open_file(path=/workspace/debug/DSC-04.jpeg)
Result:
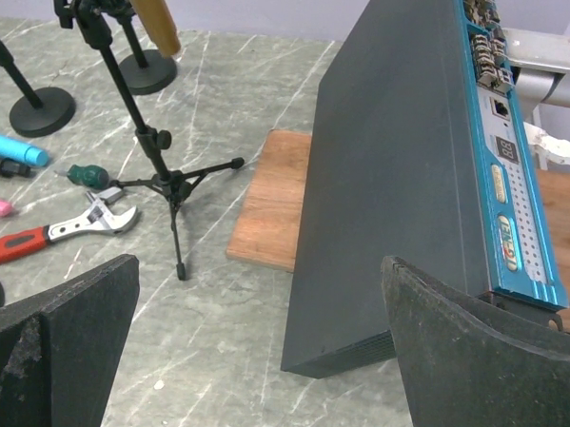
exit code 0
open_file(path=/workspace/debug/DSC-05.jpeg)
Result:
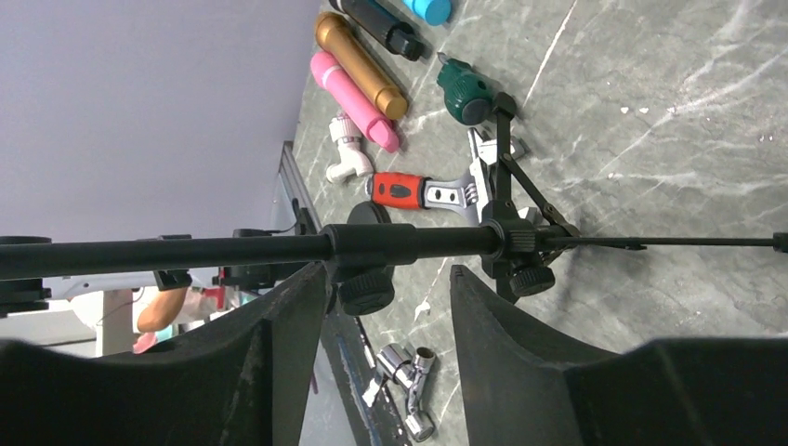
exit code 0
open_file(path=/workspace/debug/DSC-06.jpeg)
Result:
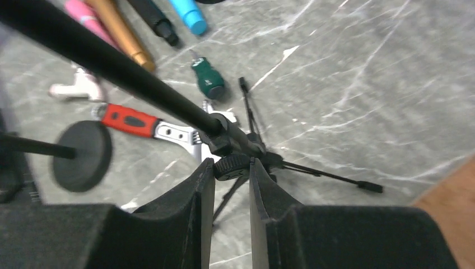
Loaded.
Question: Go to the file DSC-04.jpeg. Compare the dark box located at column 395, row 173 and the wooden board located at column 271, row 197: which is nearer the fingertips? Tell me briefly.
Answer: the dark box

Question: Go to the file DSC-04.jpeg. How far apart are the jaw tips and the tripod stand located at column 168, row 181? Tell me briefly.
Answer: 15.8 in, roughly.

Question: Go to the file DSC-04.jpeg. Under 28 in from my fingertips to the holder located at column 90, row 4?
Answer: Yes

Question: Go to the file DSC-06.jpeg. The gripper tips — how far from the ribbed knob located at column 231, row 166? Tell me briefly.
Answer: That's about 0.8 in.

